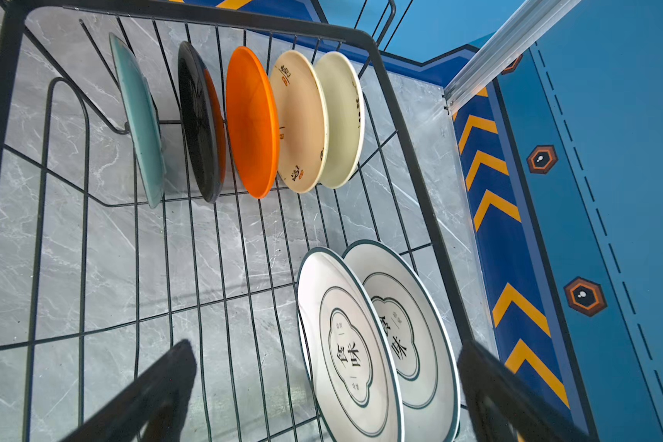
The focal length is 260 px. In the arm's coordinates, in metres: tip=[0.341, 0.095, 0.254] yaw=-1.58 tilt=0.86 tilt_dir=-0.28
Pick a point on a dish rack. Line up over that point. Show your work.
Dish rack: pixel (232, 310)
Going straight down, the gripper lands at: (268, 323)
Error right in the image ≈ -0.041 m
Error up in the image ≈ 0.014 m
Image right, in the arm's axes = (cos(yaw), sin(yaw)) = (cos(-1.58), sin(-1.58)) = (-0.009, -1.000)
Image up, in the arm's axes = (-sin(yaw), cos(yaw)) = (1.000, -0.009)
Move = error right × image right + error up × image up = -0.041 × (-0.009, -1.000) + 0.014 × (1.000, -0.009) = (0.014, 0.041) m
New position = tip + move = (0.341, 0.095) + (0.014, 0.041) = (0.355, 0.136) m
Distance to move = √(0.014² + 0.041²) = 0.043 m
Already lined up (within 0.02 m)? 0.043 ≥ 0.02, so no
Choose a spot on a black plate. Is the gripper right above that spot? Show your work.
Black plate: pixel (206, 124)
Going straight down, the gripper lands at: (268, 323)
Error right in the image ≈ -0.073 m
Error up in the image ≈ 0.151 m
Image right, in the arm's axes = (cos(yaw), sin(yaw)) = (cos(-1.58), sin(-1.58)) = (-0.009, -1.000)
Image up, in the arm's axes = (-sin(yaw), cos(yaw)) = (1.000, -0.009)
Move = error right × image right + error up × image up = -0.073 × (-0.009, -1.000) + 0.151 × (1.000, -0.009) = (0.152, 0.072) m
New position = tip + move = (0.341, 0.095) + (0.152, 0.072) = (0.493, 0.167) m
Distance to move = √(0.152² + 0.072²) = 0.168 m
Lined up (within 0.02 m)? 0.168 ≥ 0.02, so no
